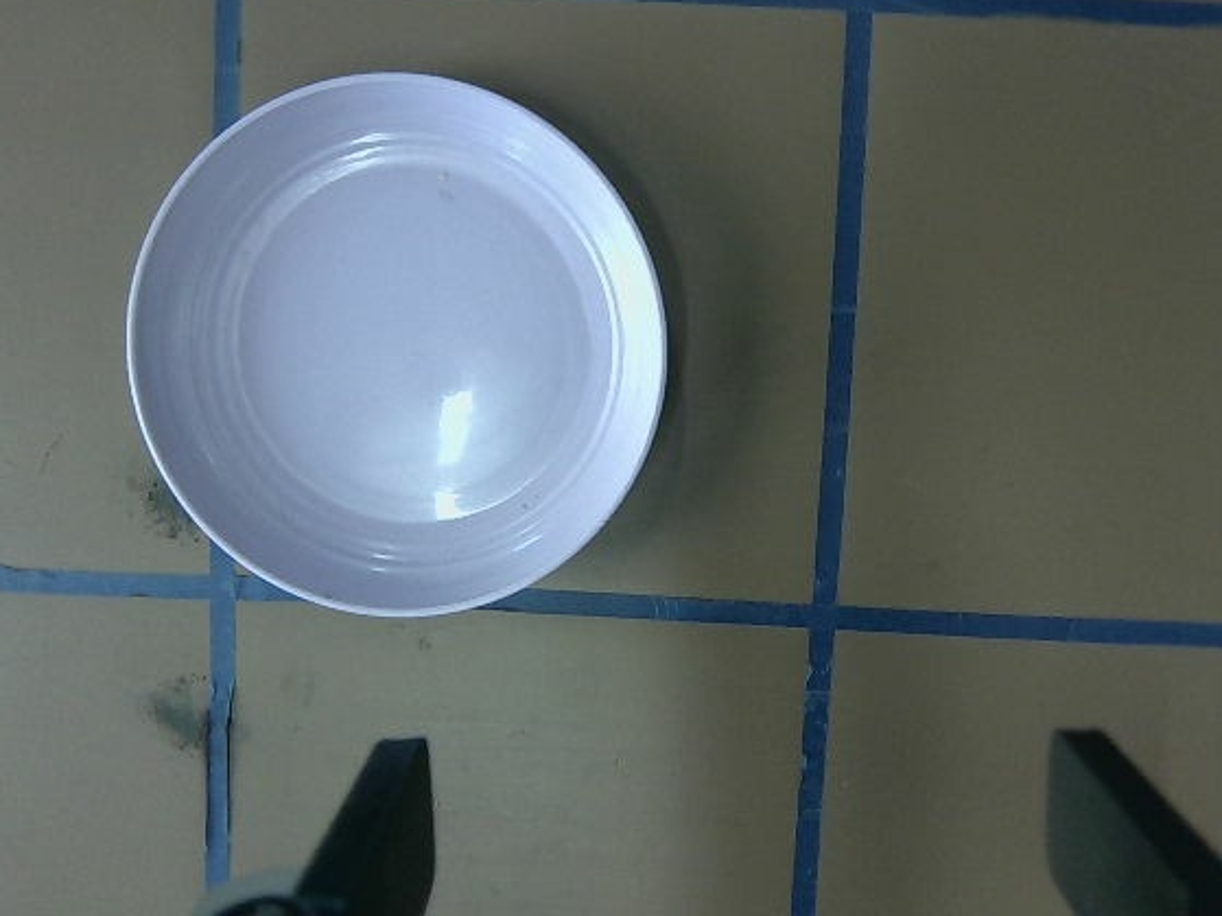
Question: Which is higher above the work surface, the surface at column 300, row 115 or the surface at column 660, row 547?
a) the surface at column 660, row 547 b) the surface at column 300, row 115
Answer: b

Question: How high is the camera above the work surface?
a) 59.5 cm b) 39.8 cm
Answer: b

